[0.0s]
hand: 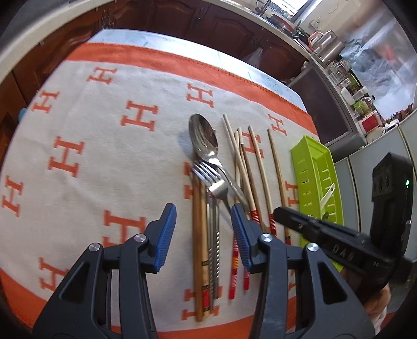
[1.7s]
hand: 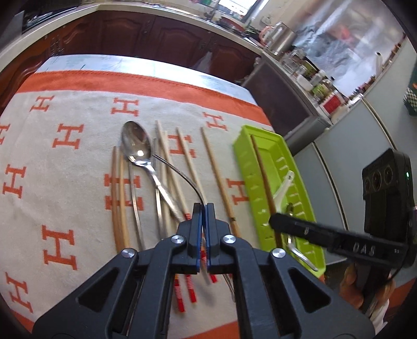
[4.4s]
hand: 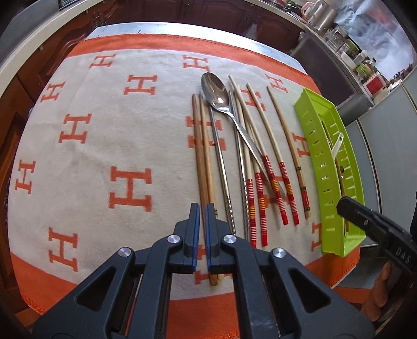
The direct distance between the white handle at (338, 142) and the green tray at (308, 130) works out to 0.078 metres.
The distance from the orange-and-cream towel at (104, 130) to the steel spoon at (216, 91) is 0.154 metres.
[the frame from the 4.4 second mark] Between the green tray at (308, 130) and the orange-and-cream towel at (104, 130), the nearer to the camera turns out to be the orange-and-cream towel.
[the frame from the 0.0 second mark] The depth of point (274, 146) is 0.269 metres.
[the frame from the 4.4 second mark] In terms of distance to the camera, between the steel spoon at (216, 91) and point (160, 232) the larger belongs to the steel spoon at (216, 91).
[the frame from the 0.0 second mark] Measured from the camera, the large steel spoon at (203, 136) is 0.193 metres away.
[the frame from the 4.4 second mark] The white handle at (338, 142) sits 0.228 metres from the camera.
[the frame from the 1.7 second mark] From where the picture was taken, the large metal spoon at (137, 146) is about 0.191 metres away.
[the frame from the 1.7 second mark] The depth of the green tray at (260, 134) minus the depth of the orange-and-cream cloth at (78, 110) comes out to 0.112 metres.
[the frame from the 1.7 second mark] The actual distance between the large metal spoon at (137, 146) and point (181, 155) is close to 0.069 metres.
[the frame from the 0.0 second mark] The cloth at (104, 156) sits 0.157 metres from the camera.
